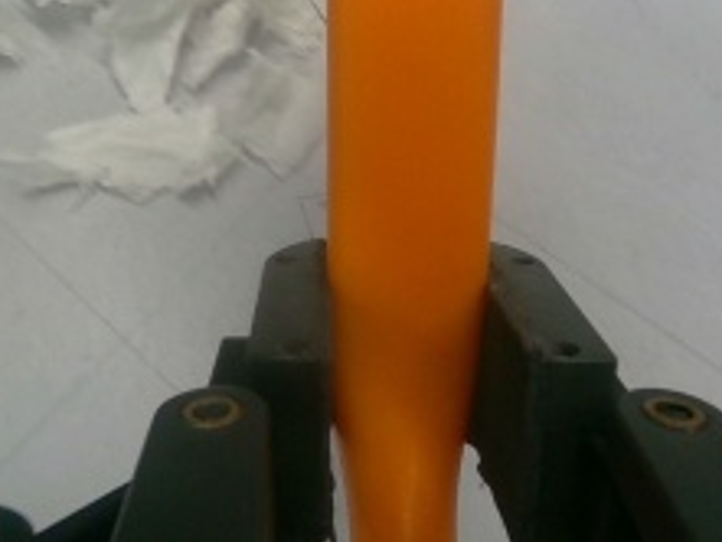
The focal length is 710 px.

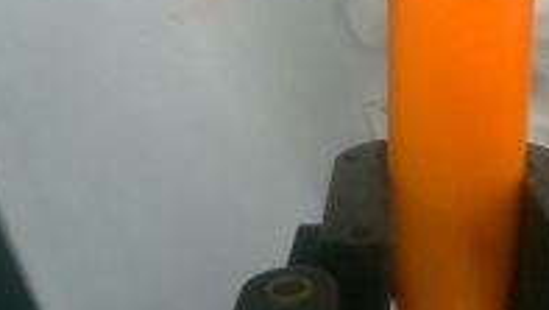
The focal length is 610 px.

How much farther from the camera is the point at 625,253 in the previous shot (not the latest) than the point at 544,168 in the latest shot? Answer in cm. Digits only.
9.8

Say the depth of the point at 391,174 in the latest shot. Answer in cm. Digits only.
9.3

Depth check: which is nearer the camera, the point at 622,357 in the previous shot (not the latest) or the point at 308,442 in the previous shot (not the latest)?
point at 308,442 in the previous shot (not the latest)

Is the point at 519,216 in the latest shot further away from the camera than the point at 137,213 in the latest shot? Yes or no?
no

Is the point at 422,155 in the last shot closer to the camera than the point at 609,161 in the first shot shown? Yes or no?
yes

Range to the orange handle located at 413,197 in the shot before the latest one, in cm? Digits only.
8.9

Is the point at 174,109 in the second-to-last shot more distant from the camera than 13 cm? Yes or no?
yes

